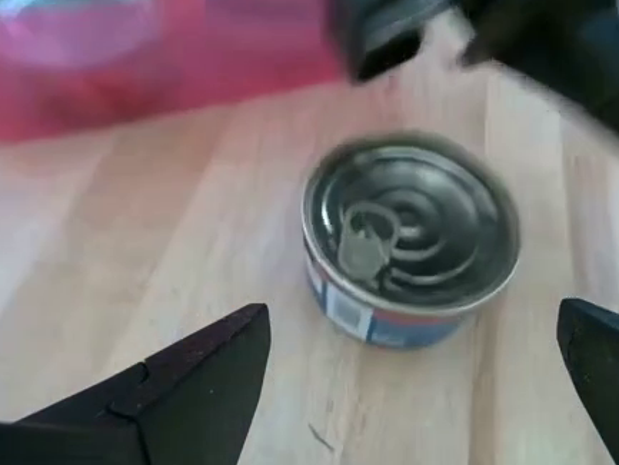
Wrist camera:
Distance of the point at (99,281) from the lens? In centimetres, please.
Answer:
The camera is 20.4 centimetres from the point at (99,281).
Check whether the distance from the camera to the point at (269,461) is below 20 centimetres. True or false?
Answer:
true
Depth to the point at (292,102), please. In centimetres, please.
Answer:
Its depth is about 27.1 centimetres.
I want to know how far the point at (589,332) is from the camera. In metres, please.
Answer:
Around 0.086 metres.
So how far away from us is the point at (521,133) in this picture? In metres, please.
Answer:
0.266 metres, roughly.
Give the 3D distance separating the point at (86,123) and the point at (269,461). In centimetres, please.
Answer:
Close to 18.2 centimetres.
